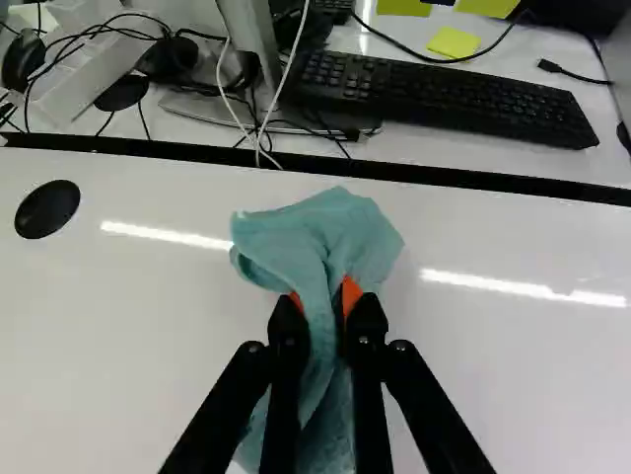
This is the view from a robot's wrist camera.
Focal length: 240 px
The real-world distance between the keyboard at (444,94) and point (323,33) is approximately 23.4 centimeters.
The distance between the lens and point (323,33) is 39.5 centimeters.
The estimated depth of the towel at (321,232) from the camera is 16.4 centimeters.
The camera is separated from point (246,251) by 15.4 centimeters.
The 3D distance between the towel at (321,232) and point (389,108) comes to 25.9 centimeters.
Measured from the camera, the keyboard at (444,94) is 33.3 centimeters away.
